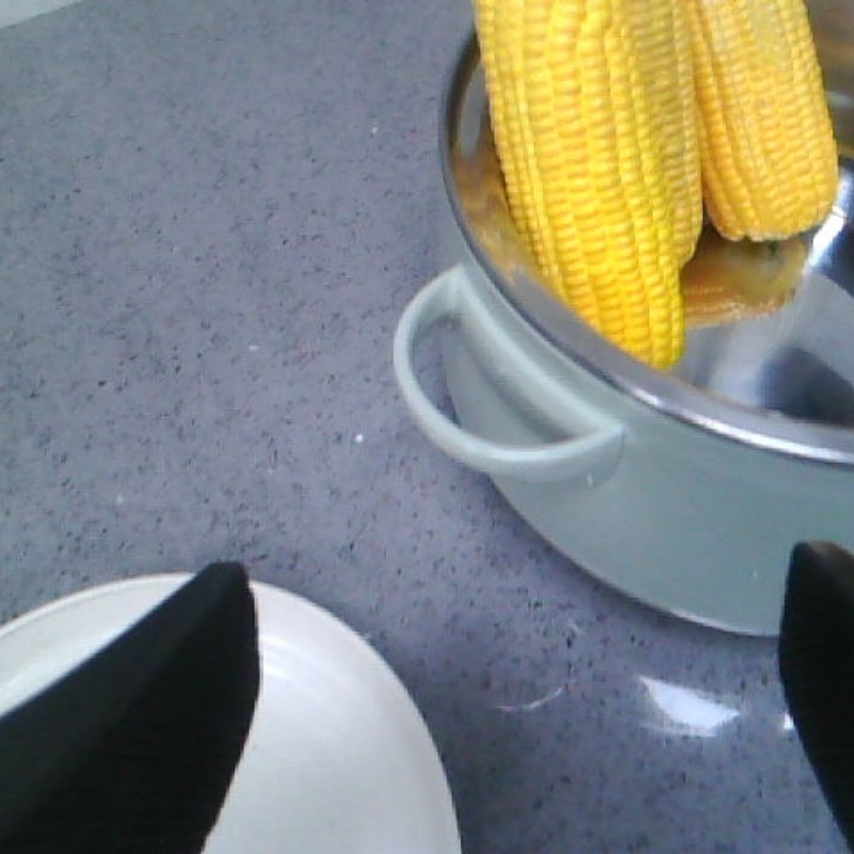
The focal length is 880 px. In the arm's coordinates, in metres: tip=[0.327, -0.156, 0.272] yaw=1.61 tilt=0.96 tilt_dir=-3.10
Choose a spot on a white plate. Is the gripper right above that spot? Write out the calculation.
White plate: pixel (353, 767)
Where the gripper would land: (504, 820)
Error right in the picture ≈ -0.048 m
Error up in the picture ≈ 0.013 m
Picture right, in the arm's axes = (cos(yaw), sin(yaw)) = (cos(1.61), sin(1.61)) = (-0.039, 0.999)
Picture up, in the arm's axes = (-sin(yaw), cos(yaw)) = (-0.999, -0.039)
Move = error right × picture right + error up × picture up = -0.048 × (-0.039, 0.999) + 0.013 × (-0.999, -0.039) = (-0.011, -0.048) m
New position = tip + move = (0.327, -0.156) + (-0.011, -0.048) = (0.316, -0.204) m
Distance to move = √((-0.011)² + (-0.048)²) = 0.049 m
Lined up (within 0.02 m)? 0.049 ≥ 0.02, so no
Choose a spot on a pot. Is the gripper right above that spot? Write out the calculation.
Pot: pixel (682, 516)
Where the gripper would land: (504, 820)
Error right in the picture ≈ 0.048 m
Error up in the picture ≈ 0.064 m
Picture right, in the arm's axes = (cos(yaw), sin(yaw)) = (cos(1.61), sin(1.61)) = (-0.039, 0.999)
Picture up, in the arm's axes = (-sin(yaw), cos(yaw)) = (-0.999, -0.039)
Move = error right × picture right + error up × picture up = 0.048 × (-0.039, 0.999) + 0.064 × (-0.999, -0.039) = (-0.066, 0.045) m
New position = tip + move = (0.327, -0.156) + (-0.066, 0.045) = (0.261, -0.111) m
Distance to move = √((-0.066)² + 0.045²) = 0.080 m
Lined up (within 0.02 m)? 0.080 ≥ 0.02, so no
